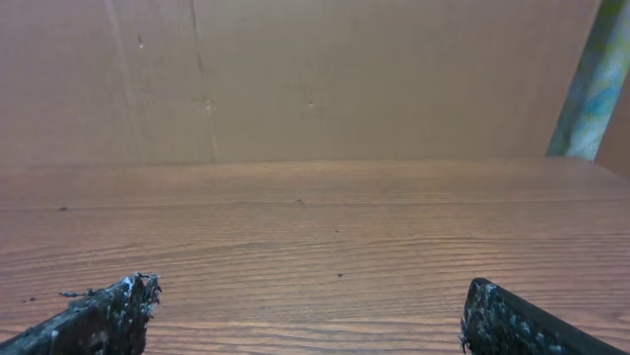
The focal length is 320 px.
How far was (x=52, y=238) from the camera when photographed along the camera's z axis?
0.42m

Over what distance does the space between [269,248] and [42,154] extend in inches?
21.71

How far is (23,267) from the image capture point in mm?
372

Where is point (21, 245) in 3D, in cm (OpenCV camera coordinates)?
(-37.6, 8.9, 40.9)

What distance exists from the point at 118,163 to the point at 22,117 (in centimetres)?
18.3

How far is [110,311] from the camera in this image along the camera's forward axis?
7.5 centimetres

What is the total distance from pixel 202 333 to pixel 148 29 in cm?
49.4

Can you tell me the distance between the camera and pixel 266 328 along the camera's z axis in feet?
0.95

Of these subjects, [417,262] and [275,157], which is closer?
[417,262]

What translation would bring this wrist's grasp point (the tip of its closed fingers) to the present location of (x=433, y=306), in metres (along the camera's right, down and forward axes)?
(0.118, 0.092, 0.214)

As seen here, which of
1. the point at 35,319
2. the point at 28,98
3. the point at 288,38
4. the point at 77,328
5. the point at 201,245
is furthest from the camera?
the point at 28,98

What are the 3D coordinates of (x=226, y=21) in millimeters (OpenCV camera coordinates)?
(-143, -258, 531)

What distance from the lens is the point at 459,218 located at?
1.449 ft

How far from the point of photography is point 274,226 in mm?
436

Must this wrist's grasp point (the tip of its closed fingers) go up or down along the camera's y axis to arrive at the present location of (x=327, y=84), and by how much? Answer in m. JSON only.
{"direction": "up", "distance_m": 0.199}

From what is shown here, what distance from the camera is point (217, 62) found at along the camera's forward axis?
55.8cm

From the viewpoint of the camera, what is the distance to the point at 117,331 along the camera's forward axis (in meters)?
0.08

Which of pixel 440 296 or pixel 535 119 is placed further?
pixel 535 119

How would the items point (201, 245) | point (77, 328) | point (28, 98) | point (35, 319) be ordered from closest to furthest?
1. point (77, 328)
2. point (35, 319)
3. point (201, 245)
4. point (28, 98)

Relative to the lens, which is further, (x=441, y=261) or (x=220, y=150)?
(x=220, y=150)

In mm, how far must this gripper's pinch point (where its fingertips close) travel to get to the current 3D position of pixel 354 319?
229

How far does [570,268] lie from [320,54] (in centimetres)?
46.1

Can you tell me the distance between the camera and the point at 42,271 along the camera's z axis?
0.36m

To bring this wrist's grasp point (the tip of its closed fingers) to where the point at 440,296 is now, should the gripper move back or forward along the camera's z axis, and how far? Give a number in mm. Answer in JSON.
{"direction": "forward", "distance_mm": 225}

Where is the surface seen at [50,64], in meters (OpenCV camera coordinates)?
(-0.461, -0.195, 0.557)

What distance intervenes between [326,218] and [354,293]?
0.14 m

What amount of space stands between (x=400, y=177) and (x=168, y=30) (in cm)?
46.8
